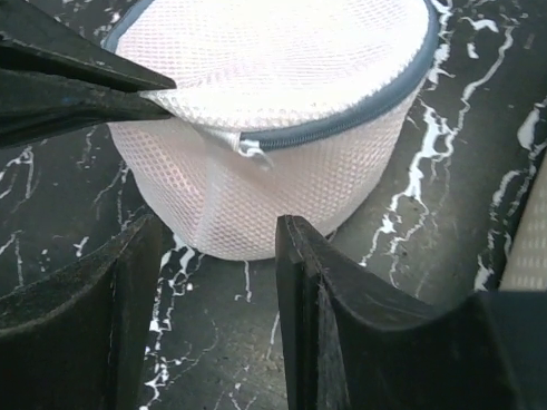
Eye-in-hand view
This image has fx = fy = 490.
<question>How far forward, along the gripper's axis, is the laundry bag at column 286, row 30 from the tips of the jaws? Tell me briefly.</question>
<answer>About 104 millimetres along the axis.</answer>
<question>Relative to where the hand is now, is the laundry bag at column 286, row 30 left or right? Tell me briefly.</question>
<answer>Right.</answer>
